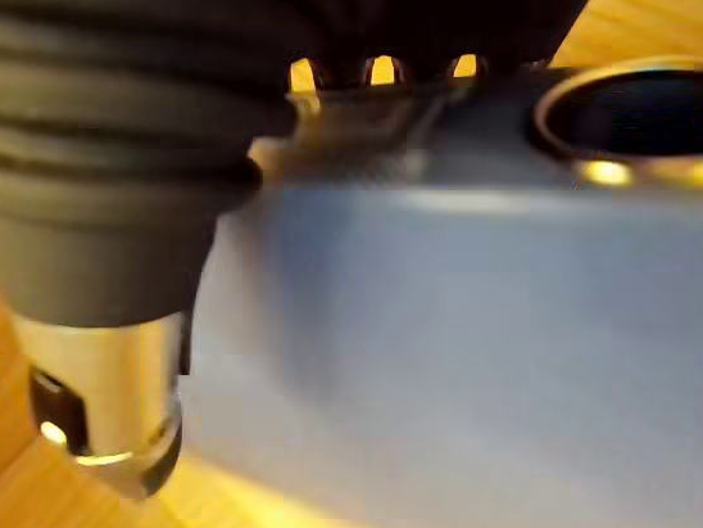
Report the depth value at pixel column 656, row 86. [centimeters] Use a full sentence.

From the viewpoint of this photo, pixel column 656, row 86 is 6.0 centimetres away.

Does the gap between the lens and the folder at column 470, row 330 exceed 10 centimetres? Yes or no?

no

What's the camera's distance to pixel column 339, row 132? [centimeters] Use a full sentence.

From the lens, pixel column 339, row 132 is about 8.9 centimetres away.

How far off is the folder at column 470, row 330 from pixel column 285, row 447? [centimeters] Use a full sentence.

Measured point to point, pixel column 285, row 447 and the folder at column 470, row 330 are 9.4 centimetres apart.

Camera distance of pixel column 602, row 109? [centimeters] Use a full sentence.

The z-distance from the camera to pixel column 602, row 109 is 6.4 centimetres.

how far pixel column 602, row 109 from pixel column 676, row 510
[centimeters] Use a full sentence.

From pixel column 602, row 109 to pixel column 676, row 510 it is 8.9 centimetres.

